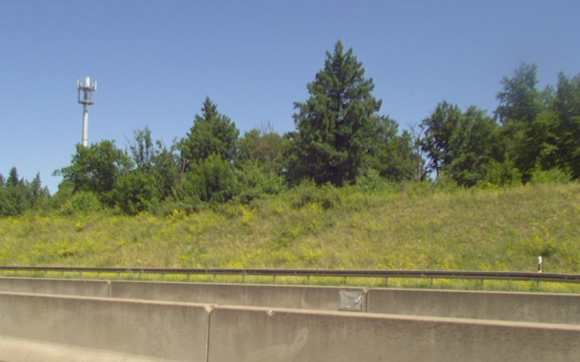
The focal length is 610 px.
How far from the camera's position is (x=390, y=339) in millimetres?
5077

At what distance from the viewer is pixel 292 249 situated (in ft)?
121

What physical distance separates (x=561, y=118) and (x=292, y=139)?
98.3 ft

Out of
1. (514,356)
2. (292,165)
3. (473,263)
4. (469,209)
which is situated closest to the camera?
(514,356)

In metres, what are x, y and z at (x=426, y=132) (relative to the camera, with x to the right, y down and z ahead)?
(17.40, -5.90, 82.59)

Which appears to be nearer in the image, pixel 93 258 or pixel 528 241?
pixel 528 241

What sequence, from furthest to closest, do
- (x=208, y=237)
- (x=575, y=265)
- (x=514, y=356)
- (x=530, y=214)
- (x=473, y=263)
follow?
1. (x=208, y=237)
2. (x=530, y=214)
3. (x=473, y=263)
4. (x=575, y=265)
5. (x=514, y=356)

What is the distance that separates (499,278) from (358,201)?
53.3ft

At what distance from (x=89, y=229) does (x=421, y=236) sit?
32.7 metres

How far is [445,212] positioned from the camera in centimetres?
3495

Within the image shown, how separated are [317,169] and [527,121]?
23.6 metres

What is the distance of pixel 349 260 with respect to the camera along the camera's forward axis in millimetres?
33139

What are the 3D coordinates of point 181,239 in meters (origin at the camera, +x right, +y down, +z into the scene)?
(-8.03, 4.19, 44.33)

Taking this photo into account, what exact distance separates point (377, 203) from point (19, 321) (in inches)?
1246

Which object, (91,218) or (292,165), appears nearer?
(91,218)

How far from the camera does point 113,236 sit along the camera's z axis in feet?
162

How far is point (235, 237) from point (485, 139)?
161 feet

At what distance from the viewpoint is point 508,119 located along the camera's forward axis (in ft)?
239

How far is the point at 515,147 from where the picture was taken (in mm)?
75920

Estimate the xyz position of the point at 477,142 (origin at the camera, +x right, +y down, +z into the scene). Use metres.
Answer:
(23.40, -4.49, 81.14)

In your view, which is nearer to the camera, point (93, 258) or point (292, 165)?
point (93, 258)

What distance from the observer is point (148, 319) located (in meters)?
6.67

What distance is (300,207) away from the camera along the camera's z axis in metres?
41.9
